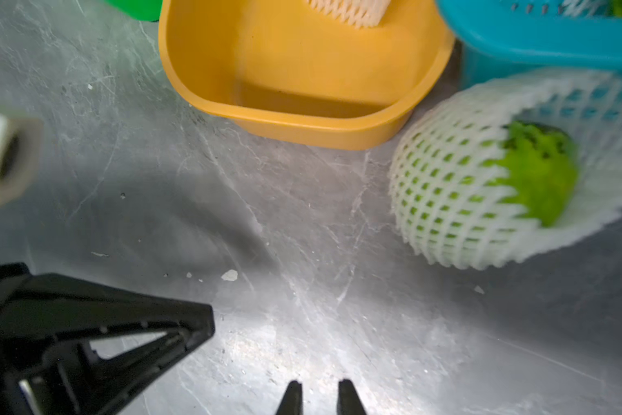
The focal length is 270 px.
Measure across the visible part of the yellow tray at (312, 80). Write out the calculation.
Real size: about 14.4 cm
Edge pixels: (167, 74), (440, 74)
Size in the image = 440 - 167 = 273 px
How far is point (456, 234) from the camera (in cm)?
12.8
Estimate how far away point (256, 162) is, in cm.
21.5
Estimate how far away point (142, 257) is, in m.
0.23
